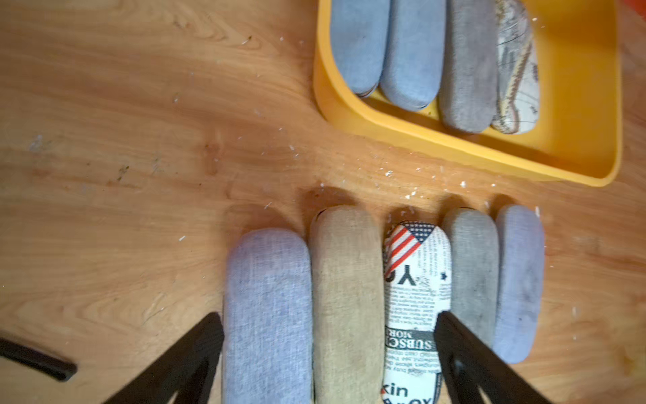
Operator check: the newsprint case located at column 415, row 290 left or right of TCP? right
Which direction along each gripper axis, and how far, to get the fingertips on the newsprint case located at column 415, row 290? 7.9cm right, 7.1cm down and 8.0cm forward
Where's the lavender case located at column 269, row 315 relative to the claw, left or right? left
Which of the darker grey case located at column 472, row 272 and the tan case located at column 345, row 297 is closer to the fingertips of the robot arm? the tan case
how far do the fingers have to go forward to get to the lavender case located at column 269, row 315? around 4.4cm
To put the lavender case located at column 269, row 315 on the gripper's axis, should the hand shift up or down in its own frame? down
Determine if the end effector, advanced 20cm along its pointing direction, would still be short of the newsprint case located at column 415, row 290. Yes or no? no
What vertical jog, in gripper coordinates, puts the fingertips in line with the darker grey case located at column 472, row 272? 7.1cm down
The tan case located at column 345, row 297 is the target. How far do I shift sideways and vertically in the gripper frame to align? 1.5cm right and 5.5cm down
